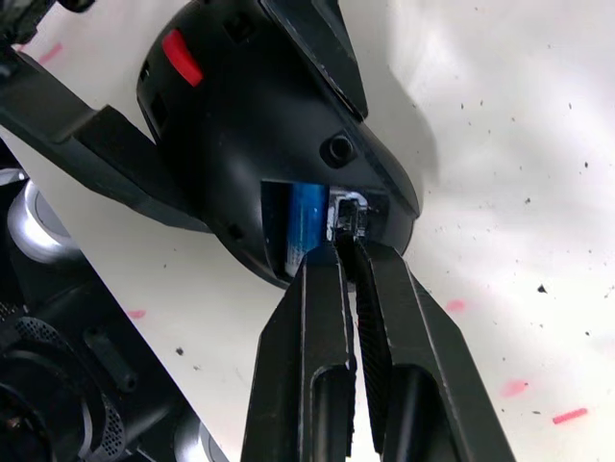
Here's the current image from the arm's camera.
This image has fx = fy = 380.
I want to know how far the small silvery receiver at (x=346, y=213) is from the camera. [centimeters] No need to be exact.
Around 11 centimeters
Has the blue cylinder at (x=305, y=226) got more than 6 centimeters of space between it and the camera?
Yes
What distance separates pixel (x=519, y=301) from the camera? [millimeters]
Around 126 millimeters
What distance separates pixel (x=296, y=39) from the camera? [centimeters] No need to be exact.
Around 9 centimeters
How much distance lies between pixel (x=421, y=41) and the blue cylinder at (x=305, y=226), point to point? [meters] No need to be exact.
Around 0.07 meters
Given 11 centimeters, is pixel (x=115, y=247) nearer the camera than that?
No
